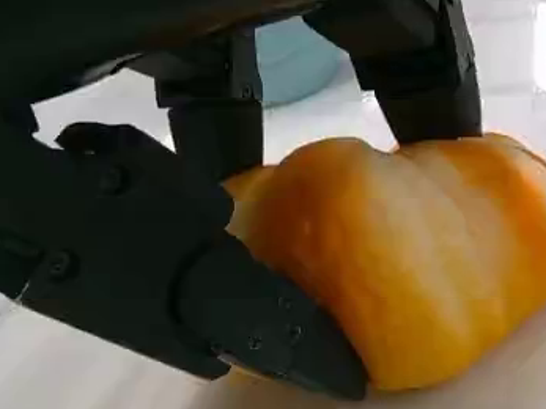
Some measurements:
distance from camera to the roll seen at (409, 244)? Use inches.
4.8 in
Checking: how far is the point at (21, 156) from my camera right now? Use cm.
8.2 cm
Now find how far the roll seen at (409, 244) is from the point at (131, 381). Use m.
0.095 m
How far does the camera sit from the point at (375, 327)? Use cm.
12.3 cm
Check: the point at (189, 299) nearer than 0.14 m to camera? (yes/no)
yes
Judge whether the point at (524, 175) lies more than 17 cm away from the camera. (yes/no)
no
